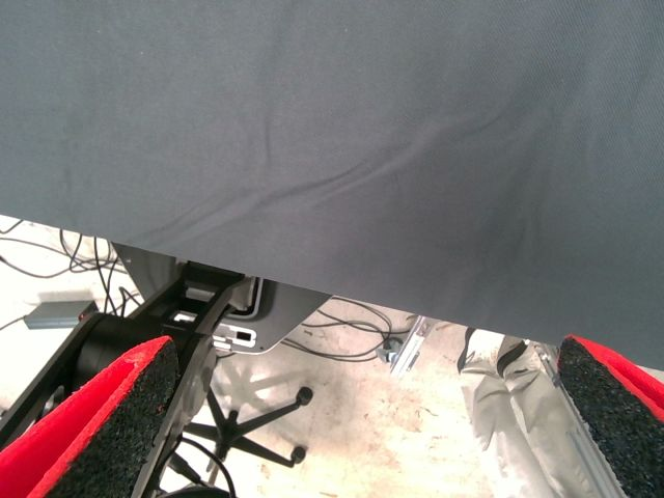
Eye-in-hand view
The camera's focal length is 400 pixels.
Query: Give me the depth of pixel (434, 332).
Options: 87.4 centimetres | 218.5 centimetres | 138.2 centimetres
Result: 138.2 centimetres
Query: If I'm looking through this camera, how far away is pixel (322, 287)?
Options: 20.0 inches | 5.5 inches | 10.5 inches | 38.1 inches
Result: 10.5 inches
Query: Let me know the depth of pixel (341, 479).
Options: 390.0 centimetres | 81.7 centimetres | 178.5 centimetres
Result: 178.5 centimetres
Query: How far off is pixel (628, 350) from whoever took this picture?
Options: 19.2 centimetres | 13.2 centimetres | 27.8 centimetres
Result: 27.8 centimetres
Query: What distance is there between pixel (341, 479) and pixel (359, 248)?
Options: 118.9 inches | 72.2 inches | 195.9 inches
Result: 72.2 inches
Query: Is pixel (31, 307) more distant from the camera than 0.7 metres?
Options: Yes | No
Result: Yes
